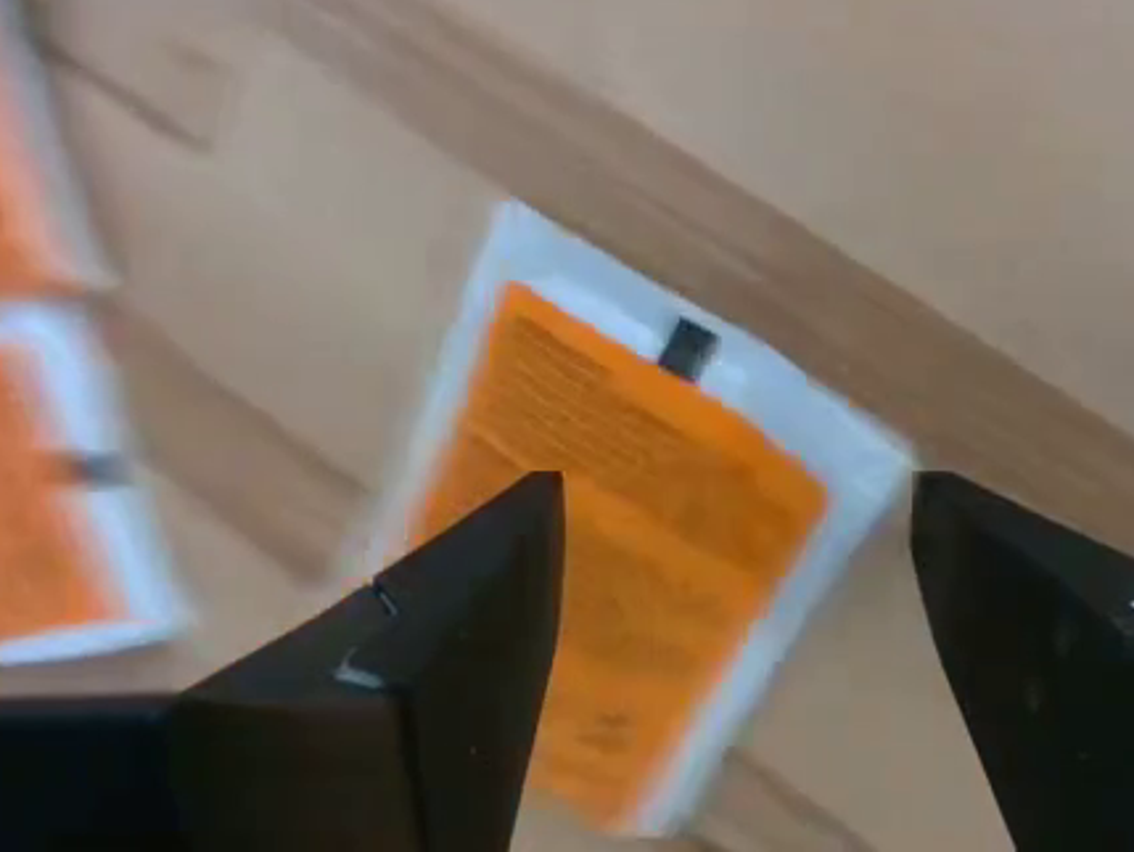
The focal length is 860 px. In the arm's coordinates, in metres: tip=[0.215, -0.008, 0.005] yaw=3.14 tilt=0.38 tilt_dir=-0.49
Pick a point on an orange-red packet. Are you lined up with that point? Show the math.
Orange-red packet: at (728, 472)
Where the gripper would land: (783, 484)
Offset right in the image ≈ -0.008 m
Offset up in the image ≈ 0.001 m
Image right, in the arm's axes = (cos(yaw), sin(yaw)) = (cos(3.14), sin(3.14)) = (-1.000, 0.002)
Image up, in the arm's axes = (-sin(yaw), cos(yaw)) = (-0.002, -1.000)
Move = offset right · image right + offset up · image up = -0.008 · (-1.000, 0.002) + 0.001 · (-0.002, -1.000) = (0.008, -0.001) m
New position = tip + move = (0.215, -0.008) + (0.008, -0.001) = (0.223, -0.009) m
Length of the move = √(0.008² + (-0.001)²) = 0.008 m
Lined up (within 0.02 m)? 0.008 < 0.02, so yes
